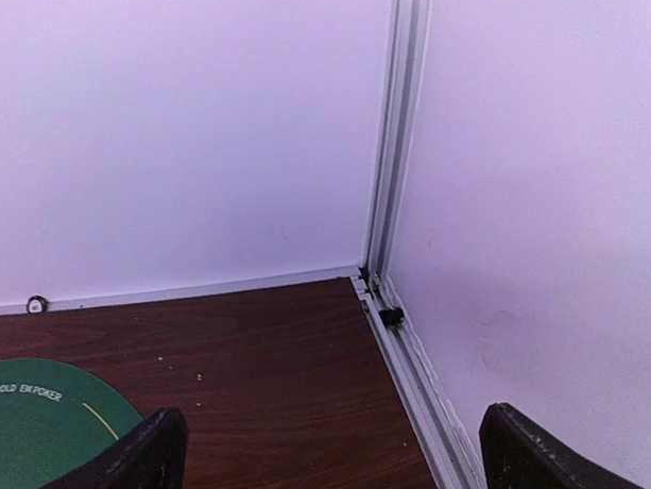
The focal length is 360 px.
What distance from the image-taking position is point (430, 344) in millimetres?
431

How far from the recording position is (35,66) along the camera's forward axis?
0.884 ft

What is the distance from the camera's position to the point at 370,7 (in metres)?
0.33

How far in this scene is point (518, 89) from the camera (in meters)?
0.23

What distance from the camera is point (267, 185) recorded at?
43.8 centimetres

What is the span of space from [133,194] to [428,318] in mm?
396

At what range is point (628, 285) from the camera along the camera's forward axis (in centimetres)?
16.0

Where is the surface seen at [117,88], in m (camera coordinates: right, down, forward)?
(-0.224, -0.166, 0.318)

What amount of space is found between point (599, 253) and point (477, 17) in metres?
0.22

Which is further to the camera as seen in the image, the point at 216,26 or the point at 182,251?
the point at 182,251

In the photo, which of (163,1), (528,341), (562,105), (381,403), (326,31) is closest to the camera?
(562,105)

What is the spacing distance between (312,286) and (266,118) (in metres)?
0.24

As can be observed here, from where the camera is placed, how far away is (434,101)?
350mm

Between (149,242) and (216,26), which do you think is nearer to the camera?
(216,26)

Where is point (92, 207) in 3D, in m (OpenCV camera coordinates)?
(-0.296, -0.046, 0.392)

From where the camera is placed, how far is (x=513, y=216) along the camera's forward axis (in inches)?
10.37

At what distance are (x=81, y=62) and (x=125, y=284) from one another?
12.39 inches

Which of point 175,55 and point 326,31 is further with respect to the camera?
point 326,31

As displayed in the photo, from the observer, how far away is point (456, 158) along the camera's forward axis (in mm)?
332

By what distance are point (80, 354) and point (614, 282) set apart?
1.817 ft

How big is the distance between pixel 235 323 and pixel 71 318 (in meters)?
0.25

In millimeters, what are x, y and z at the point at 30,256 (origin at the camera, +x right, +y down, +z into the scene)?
(-430, 19, 402)

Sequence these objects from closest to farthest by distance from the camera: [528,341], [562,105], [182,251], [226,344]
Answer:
[562,105] < [528,341] < [226,344] < [182,251]
